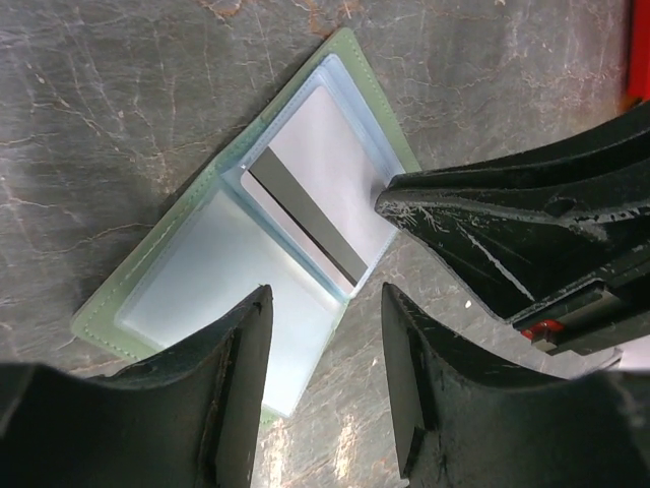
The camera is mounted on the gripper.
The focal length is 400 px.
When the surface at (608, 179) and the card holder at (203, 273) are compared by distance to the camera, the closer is the surface at (608, 179).
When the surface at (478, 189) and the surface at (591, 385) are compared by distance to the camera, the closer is the surface at (591, 385).
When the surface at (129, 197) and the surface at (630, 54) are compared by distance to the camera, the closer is the surface at (129, 197).
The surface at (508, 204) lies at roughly 14.5 centimeters from the camera.
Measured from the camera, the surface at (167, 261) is 14.8 centimeters away.
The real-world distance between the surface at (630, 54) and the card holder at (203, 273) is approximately 43.9 centimeters.
